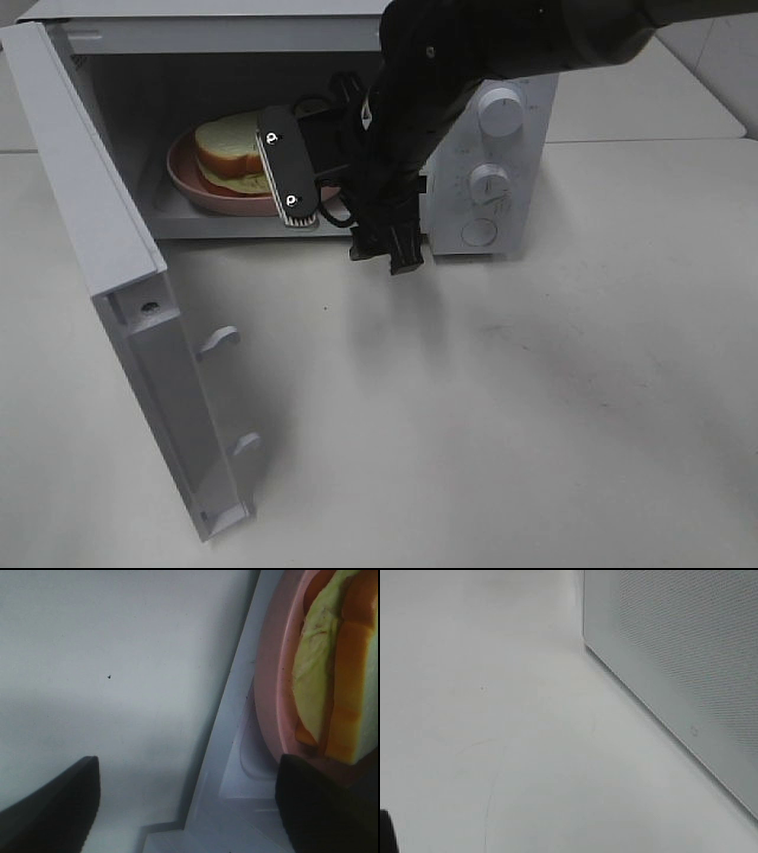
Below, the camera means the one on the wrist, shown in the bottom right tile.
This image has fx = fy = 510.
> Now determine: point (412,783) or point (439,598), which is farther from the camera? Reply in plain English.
It would be point (439,598).
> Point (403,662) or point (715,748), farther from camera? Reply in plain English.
It's point (403,662).
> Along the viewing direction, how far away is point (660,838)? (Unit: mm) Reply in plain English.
It's about 400 millimeters away.
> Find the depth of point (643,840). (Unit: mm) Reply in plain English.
About 399 millimeters.
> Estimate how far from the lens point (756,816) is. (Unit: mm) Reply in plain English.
I'd estimate 406 millimeters.
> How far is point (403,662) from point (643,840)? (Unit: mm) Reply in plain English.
About 312 millimeters.
